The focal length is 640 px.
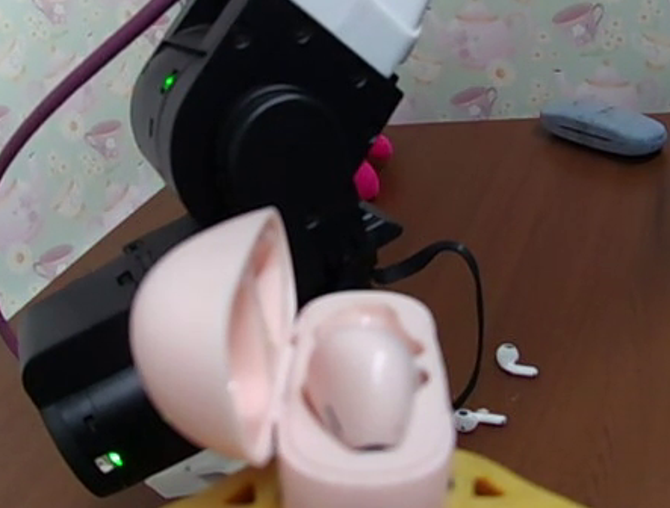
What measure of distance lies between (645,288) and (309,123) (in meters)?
0.365

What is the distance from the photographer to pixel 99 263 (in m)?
0.743

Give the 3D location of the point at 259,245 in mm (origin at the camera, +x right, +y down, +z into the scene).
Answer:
(-9, -1, 80)

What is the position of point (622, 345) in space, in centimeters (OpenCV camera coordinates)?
(19.4, 6.6, 39.9)

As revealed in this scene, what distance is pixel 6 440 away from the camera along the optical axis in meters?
0.490

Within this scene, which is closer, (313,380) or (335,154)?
(313,380)

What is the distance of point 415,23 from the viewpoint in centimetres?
18.5

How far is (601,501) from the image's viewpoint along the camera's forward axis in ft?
1.008

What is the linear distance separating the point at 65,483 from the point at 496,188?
19.03 inches

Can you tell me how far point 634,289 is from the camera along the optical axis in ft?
1.439

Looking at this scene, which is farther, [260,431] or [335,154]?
[335,154]

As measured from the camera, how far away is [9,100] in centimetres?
71.1

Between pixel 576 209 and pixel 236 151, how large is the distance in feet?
1.502

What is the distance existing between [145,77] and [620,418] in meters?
0.322

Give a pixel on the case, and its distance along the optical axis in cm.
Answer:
(359, 433), 6.5 cm

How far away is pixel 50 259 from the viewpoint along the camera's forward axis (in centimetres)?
77.0

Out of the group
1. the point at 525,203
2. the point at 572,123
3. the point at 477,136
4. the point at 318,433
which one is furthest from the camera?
the point at 477,136

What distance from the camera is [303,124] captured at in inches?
6.47
